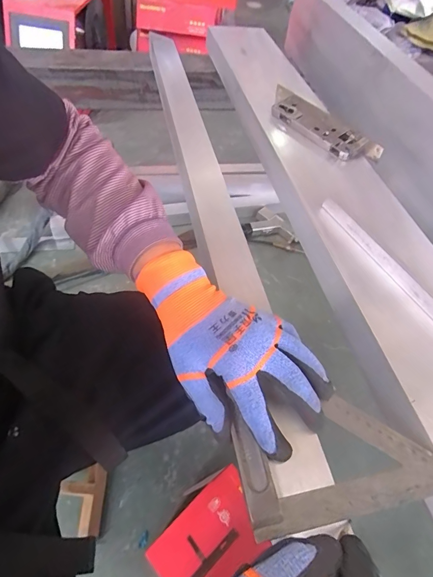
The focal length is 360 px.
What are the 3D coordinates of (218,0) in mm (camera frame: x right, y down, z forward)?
(8, -1352, 1667)

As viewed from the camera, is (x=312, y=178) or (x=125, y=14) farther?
(x=125, y=14)

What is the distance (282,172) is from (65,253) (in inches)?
30.97

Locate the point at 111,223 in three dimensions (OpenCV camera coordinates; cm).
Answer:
(-9.7, -6.0, 32.8)

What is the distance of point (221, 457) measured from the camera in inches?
30.31

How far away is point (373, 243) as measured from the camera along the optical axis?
43.4 centimetres

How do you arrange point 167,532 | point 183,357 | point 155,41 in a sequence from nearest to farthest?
point 183,357, point 167,532, point 155,41

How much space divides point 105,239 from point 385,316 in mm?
303

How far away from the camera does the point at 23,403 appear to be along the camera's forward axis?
34.6 cm

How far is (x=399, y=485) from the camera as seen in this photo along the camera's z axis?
0.283 metres

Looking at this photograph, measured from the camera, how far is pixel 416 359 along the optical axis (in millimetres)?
354

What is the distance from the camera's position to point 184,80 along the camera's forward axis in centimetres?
70.0

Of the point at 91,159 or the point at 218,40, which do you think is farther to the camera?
the point at 218,40

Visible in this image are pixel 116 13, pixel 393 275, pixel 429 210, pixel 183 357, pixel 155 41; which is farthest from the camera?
pixel 116 13

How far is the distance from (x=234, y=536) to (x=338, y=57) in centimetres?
95.1

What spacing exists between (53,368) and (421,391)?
37.5cm

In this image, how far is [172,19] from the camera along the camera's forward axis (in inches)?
65.42

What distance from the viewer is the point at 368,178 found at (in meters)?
0.554

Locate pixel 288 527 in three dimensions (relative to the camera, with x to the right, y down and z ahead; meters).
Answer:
(0.052, 0.173, 0.257)

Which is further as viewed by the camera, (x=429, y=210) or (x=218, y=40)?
(x=218, y=40)

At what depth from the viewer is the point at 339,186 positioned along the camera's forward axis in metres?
0.529

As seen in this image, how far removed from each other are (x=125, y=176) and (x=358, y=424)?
322 mm

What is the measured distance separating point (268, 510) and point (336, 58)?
85.7 cm
